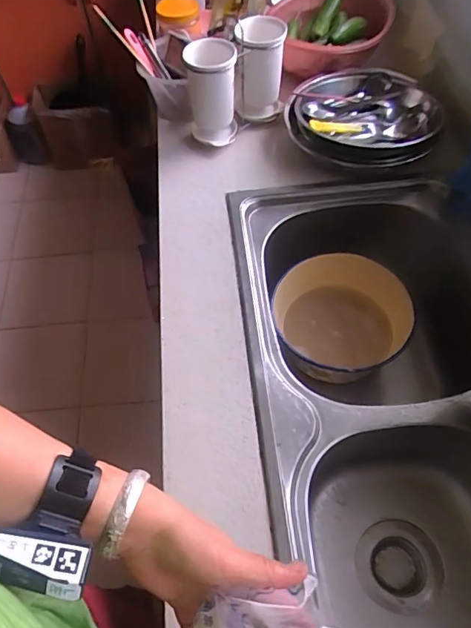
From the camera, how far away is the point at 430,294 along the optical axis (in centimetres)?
75.6

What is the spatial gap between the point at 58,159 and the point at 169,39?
45.93 inches

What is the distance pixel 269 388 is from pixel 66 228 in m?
1.404

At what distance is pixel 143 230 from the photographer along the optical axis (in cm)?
152.2

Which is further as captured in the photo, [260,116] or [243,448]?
[260,116]

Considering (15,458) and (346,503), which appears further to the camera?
(346,503)

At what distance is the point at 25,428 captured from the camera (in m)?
0.345

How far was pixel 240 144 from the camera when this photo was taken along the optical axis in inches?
34.76

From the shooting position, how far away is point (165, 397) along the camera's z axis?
604 millimetres

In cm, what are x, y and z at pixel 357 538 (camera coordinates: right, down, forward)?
(17.0, 31.5, 65.0)

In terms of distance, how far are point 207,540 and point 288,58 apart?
835 millimetres

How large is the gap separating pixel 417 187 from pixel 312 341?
309mm

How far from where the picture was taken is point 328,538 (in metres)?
0.652

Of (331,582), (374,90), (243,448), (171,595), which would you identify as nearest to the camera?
(171,595)

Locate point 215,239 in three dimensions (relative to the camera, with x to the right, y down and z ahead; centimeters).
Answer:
(-3.2, -11.9, 75.0)

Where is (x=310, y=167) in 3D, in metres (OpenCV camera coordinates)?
(0.127, -0.249, 0.810)

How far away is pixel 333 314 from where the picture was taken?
31.74 inches

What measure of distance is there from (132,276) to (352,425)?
1.109 m

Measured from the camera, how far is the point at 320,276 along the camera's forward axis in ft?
2.689

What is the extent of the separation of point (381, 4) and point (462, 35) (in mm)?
194

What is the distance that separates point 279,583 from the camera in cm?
33.0

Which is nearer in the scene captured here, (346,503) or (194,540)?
(194,540)

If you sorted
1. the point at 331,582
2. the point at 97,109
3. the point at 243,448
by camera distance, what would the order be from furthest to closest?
1. the point at 97,109
2. the point at 331,582
3. the point at 243,448
